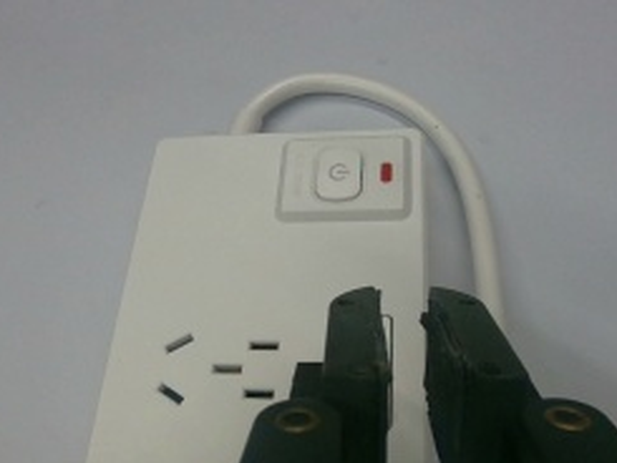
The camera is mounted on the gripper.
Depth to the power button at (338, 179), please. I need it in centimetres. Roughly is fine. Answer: 16 cm
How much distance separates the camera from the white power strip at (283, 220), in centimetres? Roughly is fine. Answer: 16 cm
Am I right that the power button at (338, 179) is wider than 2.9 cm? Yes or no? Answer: no
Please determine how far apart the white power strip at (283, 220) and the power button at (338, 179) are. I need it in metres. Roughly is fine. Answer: 0.02 m
